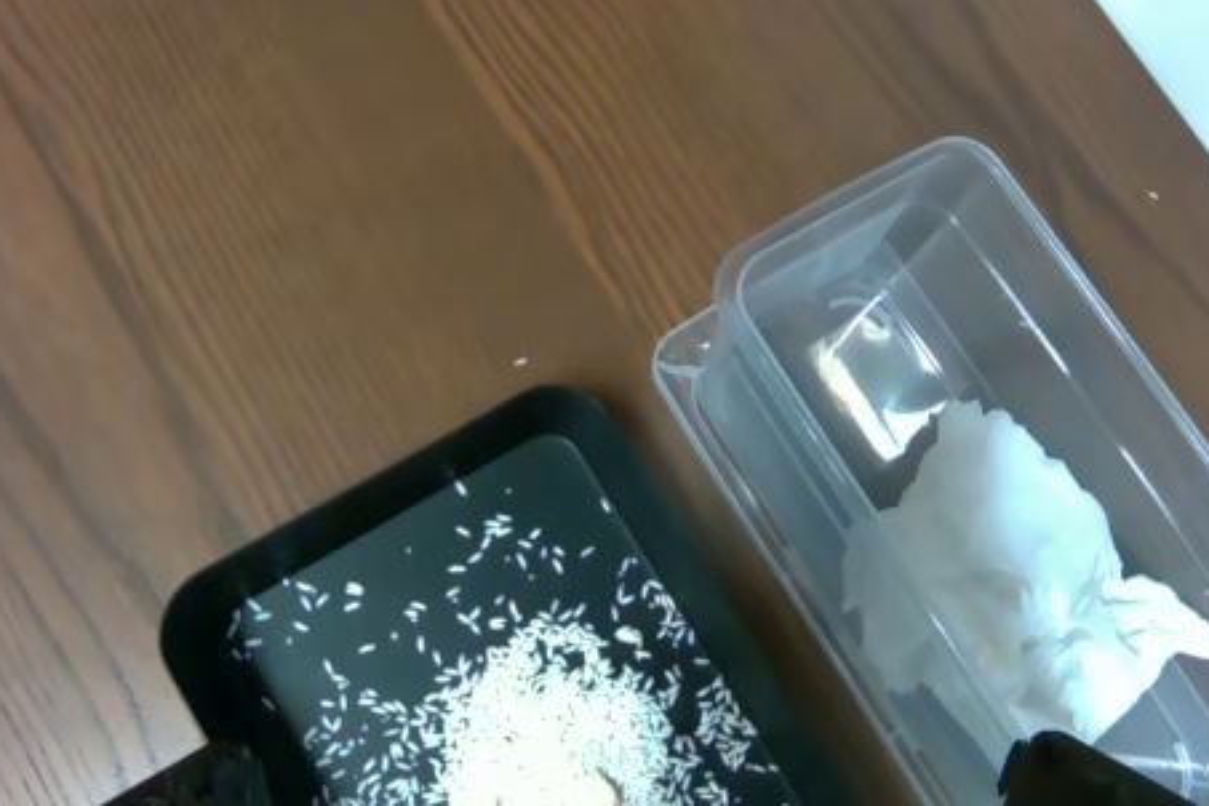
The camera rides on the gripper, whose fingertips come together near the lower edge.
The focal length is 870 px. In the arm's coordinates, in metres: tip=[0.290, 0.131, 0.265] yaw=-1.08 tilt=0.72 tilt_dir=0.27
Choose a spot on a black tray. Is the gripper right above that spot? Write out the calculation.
Black tray: pixel (246, 687)
Where the gripper would land: (498, 711)
Error right in the image ~ -0.100 m
Error up in the image ~ 0.008 m
Image right, in the arm's axes = (cos(yaw), sin(yaw)) = (cos(-1.08), sin(-1.08)) = (0.471, -0.882)
Image up, in the arm's axes = (-sin(yaw), cos(yaw)) = (0.882, 0.471)
Move = error right * image right + error up * image up = -0.100 * (0.471, -0.882) + 0.008 * (0.882, 0.471) = (-0.040, 0.092) m
Target = tip + move = (0.290, 0.131) + (-0.040, 0.092) = (0.250, 0.223) m
Length of the move = sqrt((-0.040)**2 + 0.092**2) = 0.100 m
Lined up (within 0.02 m)? 0.100 >= 0.02, so no
